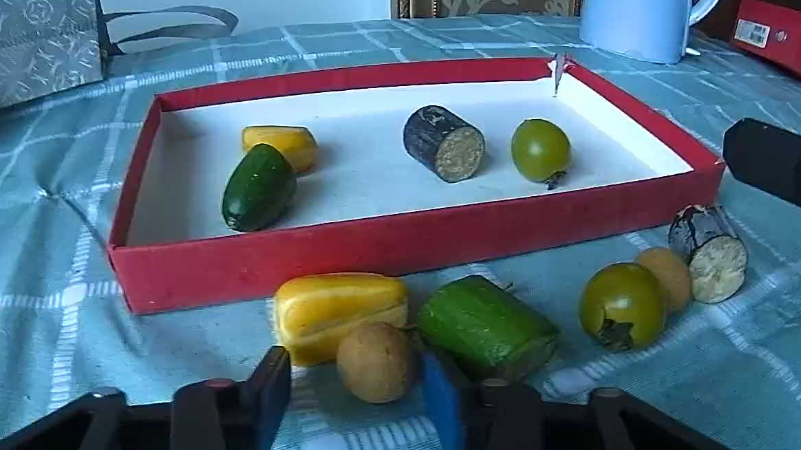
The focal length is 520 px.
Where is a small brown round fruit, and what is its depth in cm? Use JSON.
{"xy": [377, 362], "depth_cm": 15.2}
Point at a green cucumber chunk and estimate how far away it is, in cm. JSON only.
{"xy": [487, 328], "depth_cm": 15.4}
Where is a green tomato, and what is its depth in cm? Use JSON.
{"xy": [623, 304], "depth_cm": 16.5}
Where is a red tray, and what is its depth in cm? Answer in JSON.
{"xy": [432, 239], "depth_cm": 20.7}
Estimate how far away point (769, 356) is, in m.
0.16
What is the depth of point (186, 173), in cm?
29.2
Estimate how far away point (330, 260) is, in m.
0.20
